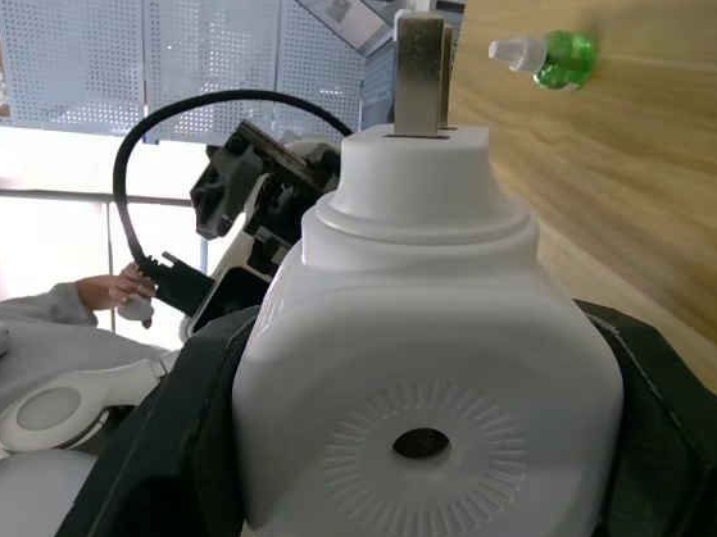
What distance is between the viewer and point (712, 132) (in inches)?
10.95

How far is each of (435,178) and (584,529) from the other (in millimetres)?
58

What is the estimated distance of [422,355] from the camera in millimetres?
66

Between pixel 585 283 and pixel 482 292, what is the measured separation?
1.180 feet

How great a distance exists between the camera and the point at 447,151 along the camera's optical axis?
6.5cm

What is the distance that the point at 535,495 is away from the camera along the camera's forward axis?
74 mm

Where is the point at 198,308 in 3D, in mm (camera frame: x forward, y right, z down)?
(222, -70, 18)

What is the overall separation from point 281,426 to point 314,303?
1.8 cm

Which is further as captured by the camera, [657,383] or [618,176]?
[618,176]

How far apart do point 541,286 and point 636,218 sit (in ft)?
1.03

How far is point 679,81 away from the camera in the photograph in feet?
0.99

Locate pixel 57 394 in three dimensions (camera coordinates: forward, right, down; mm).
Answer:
(337, -203, 85)

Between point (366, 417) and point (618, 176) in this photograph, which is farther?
point (618, 176)

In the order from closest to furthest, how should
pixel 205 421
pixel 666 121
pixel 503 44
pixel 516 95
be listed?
pixel 205 421 < pixel 666 121 < pixel 503 44 < pixel 516 95

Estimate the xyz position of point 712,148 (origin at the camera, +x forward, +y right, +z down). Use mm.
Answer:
(278, 202, -69)

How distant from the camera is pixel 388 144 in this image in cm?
6.7

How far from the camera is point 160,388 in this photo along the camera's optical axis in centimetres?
6.8

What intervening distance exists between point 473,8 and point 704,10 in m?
0.38

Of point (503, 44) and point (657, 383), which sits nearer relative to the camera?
point (657, 383)

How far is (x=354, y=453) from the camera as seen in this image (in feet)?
0.24

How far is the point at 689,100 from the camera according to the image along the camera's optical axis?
29.5cm

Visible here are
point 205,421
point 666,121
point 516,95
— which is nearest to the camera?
point 205,421

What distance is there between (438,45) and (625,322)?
0.05 metres
